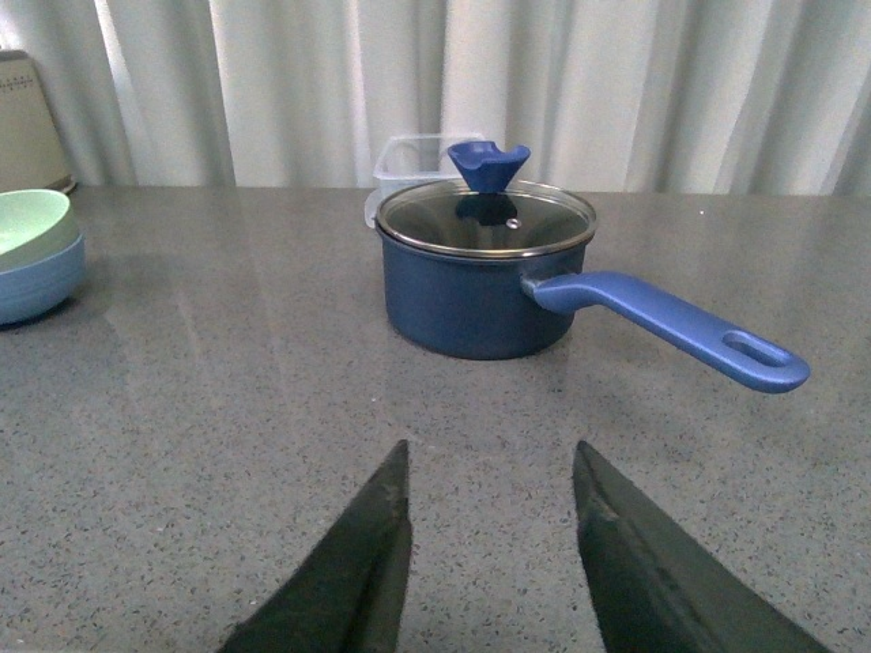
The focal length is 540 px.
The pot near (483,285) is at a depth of 0.361 meters.
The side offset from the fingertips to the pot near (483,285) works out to 0.023 meters right.
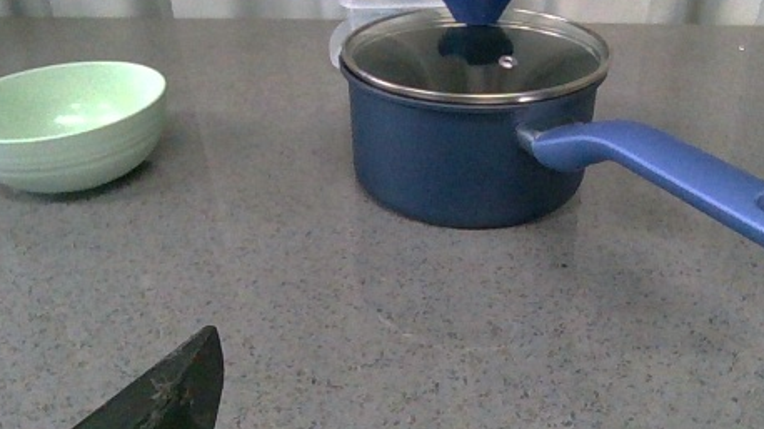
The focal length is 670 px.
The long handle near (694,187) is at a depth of 0.260 meters.
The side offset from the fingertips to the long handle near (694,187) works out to 0.096 meters right.
